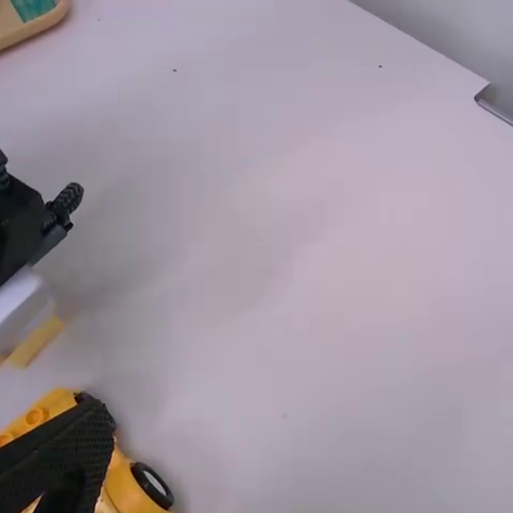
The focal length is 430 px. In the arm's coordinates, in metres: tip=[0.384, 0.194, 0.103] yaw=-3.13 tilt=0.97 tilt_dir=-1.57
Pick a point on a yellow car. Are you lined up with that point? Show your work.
Yellow car: pixel (133, 492)
Spot straight below the gripper: (310, 468)
Gap right in the picture ≈ -0.077 m
Gap up in the picture ≈ -0.011 m
Picture right, in the arm's axes = (cos(yaw), sin(yaw)) = (cos(-3.13), sin(-3.13)) = (-1.000, -0.012)
Picture up, in the arm's axes = (-sin(yaw), cos(yaw)) = (0.012, -1.000)
Move = gap right * picture right + gap up * picture up = -0.077 * (-1.000, -0.012) + (-0.011) * (0.012, -1.000) = (0.077, 0.012) m
Target = tip + move = (0.384, 0.194) + (0.077, 0.012) = (0.461, 0.206) m
Distance to move = sqrt(0.077^2 + 0.012^2) = 0.078 m
Lined up (within 0.02 m)? 0.078 >= 0.02, so no
